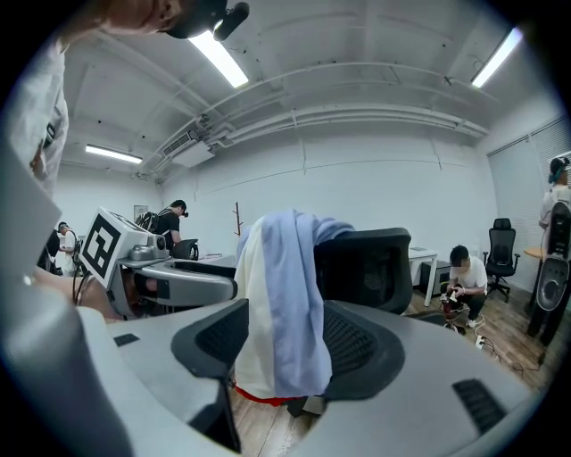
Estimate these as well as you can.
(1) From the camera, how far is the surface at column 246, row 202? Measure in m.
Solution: 2.388 metres.
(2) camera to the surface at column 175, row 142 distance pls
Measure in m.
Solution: 1.770 metres.
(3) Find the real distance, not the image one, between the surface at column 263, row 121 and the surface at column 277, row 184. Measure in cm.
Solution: 99.4 centimetres.
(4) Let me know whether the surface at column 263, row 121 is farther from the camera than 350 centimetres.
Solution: No.
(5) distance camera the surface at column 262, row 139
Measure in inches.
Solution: 88.8 inches.
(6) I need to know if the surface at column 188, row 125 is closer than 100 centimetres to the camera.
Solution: No.
